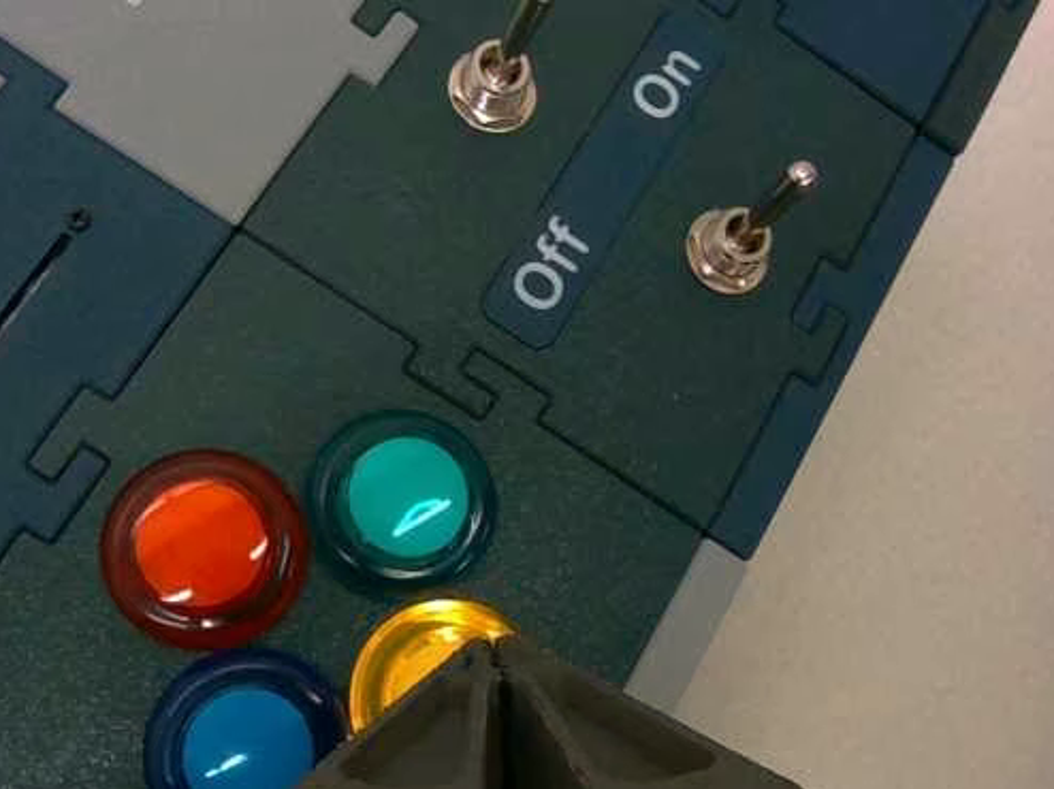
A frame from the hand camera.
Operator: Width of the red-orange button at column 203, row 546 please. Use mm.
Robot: 33 mm or so.
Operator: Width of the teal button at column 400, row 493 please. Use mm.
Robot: 31 mm or so.
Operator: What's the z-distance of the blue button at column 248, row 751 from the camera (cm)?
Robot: 14.2 cm from the camera.
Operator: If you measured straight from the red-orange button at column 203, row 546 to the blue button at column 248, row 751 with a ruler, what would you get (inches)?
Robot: Just about 1.3 in.
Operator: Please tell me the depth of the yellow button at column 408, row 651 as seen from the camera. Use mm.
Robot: That's 153 mm.
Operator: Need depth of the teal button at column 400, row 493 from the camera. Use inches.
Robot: Roughly 5.9 in from the viewpoint.
